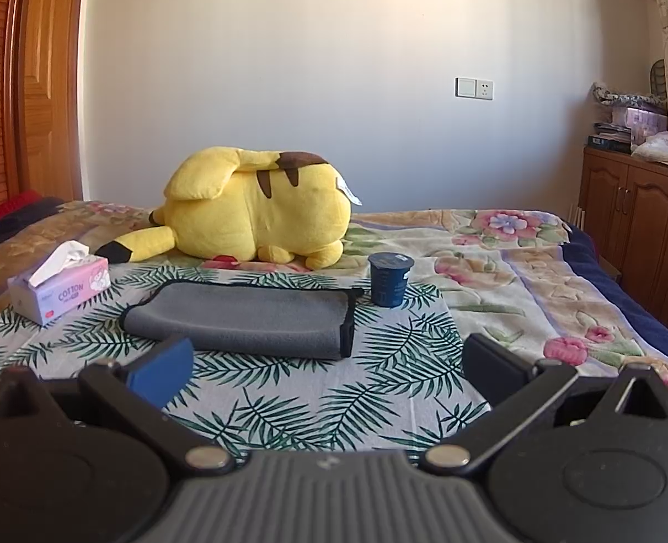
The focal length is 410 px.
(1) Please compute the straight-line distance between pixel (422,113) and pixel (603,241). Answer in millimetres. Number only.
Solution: 961
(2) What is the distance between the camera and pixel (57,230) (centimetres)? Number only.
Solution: 79.8
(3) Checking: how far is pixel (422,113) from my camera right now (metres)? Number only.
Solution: 1.618
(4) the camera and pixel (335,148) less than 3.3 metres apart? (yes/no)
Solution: yes
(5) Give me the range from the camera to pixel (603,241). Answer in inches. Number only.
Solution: 57.7
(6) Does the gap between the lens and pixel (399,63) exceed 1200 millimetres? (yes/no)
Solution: yes
